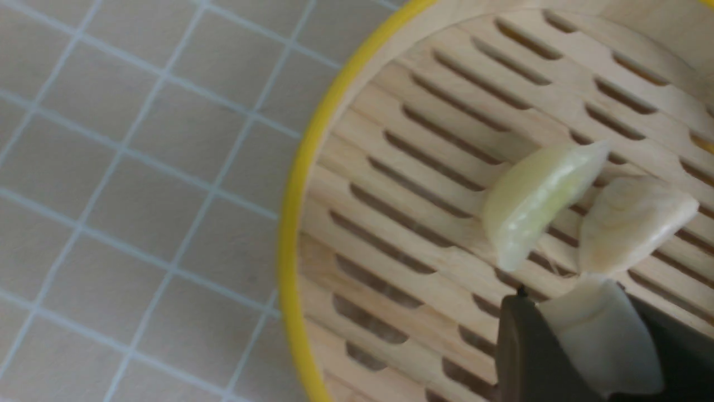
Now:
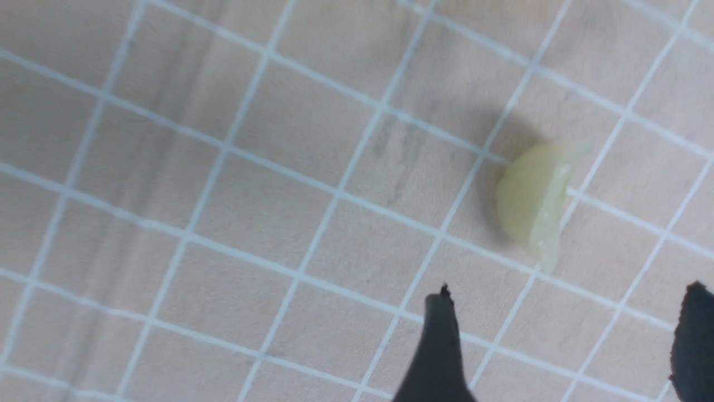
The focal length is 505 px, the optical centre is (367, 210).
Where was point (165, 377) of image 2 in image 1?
out of view
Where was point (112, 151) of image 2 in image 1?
out of view
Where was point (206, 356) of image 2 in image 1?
out of view
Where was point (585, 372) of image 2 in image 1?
out of view
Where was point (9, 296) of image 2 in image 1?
out of view
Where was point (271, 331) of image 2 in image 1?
out of view
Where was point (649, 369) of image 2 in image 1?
out of view
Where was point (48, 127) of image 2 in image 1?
out of view
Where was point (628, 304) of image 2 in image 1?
out of view
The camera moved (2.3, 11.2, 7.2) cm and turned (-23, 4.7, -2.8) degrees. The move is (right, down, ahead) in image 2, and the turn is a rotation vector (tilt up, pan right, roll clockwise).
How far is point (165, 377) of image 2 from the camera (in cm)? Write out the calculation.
In image 1: out of view, so can't triangulate
Depth ≈ 21.8 cm
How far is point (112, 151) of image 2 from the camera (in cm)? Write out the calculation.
In image 1: out of view, so can't triangulate
Depth ≈ 19.4 cm
